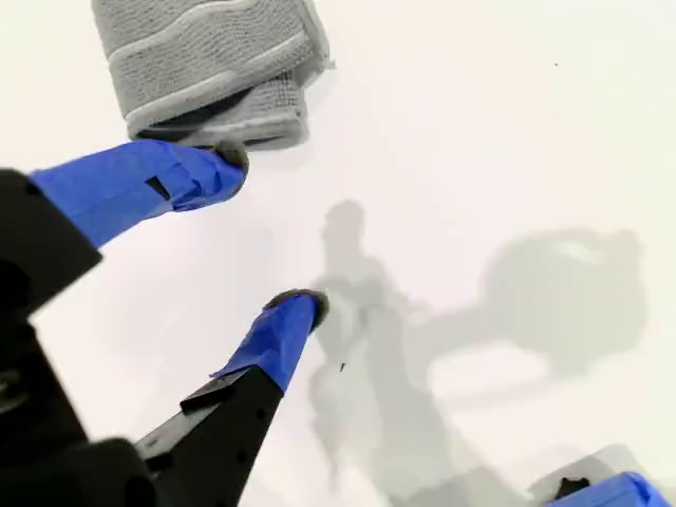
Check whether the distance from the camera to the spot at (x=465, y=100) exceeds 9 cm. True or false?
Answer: True
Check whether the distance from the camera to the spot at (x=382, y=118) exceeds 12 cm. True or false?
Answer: True
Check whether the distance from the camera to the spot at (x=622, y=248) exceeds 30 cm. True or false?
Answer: False
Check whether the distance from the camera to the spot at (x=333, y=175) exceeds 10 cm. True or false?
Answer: True
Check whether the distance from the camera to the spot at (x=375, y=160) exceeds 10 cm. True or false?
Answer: True
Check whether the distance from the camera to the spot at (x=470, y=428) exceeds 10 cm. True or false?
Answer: True
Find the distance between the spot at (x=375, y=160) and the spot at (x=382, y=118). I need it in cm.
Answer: ~1.7 cm
